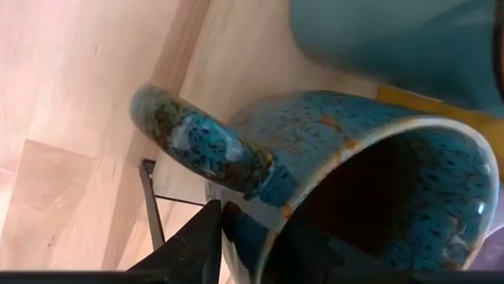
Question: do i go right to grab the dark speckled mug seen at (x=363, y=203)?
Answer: Yes

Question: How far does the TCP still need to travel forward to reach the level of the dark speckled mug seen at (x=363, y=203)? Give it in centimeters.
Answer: 3.2 centimeters

